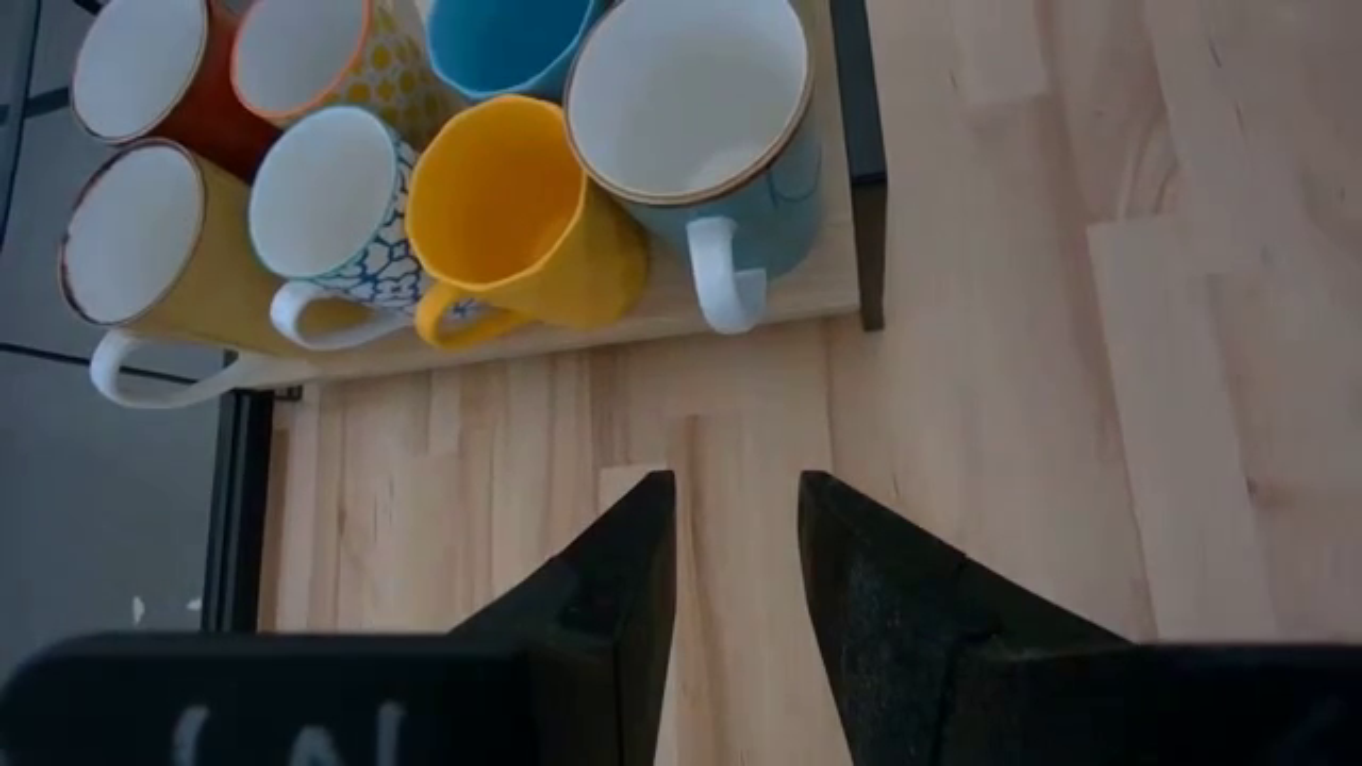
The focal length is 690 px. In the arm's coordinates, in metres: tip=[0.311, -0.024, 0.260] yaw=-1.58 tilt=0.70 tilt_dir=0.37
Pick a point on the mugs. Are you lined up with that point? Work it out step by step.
Mugs: pixel (501, 213)
Spot straight below the gripper: (862, 569)
Gap right in the image ~ -0.151 m
Gap up in the image ~ 0.164 m
Image right, in the arm's axes = (cos(yaw), sin(yaw)) = (cos(-1.58), sin(-1.58)) = (-0.009, -1.000)
Image up, in the arm's axes = (-sin(yaw), cos(yaw)) = (1.000, -0.009)
Move = gap right * image right + gap up * image up = -0.151 * (-0.009, -1.000) + 0.164 * (1.000, -0.009) = (0.165, 0.150) m
Target = tip + move = (0.311, -0.024) + (0.165, 0.150) = (0.476, 0.126) m
Length of the move = sqrt(0.165**2 + 0.150**2) = 0.223 m
Lined up (within 0.02 m)? 0.223 >= 0.02, so no
